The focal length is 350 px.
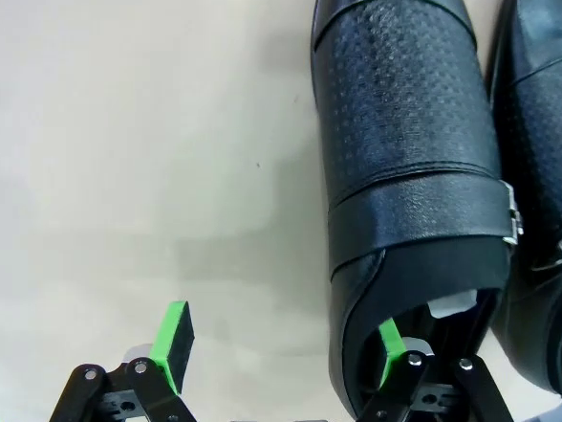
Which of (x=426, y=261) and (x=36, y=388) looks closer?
(x=426, y=261)

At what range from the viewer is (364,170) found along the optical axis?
118 mm

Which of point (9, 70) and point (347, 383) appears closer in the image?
point (347, 383)

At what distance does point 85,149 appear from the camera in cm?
17.4

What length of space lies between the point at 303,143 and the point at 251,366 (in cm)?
15.6

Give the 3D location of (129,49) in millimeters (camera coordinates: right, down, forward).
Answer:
(-80, -86, 158)

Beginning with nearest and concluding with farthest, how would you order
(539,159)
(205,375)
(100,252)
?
1. (539,159)
2. (100,252)
3. (205,375)

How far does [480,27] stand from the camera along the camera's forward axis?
0.523 feet

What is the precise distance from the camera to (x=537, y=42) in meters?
0.14

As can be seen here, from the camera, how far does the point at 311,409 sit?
247 millimetres

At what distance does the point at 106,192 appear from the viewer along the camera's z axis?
0.600 ft

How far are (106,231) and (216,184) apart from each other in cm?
7.5

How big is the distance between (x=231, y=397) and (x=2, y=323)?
0.20 metres

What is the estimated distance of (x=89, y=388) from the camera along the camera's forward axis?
3.09 inches

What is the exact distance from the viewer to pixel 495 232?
102 mm

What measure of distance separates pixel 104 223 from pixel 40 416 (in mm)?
266

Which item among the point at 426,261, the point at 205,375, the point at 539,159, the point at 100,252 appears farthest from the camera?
the point at 205,375

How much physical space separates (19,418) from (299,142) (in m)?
0.42

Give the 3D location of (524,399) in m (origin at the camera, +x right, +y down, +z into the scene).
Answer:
(0.273, 0.209, 0.275)

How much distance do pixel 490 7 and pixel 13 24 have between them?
0.29 metres

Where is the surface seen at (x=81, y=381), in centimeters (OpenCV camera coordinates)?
(-5.8, 5.0, 8.0)

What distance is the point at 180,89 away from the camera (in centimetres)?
16.7

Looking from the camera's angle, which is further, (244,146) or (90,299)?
(90,299)
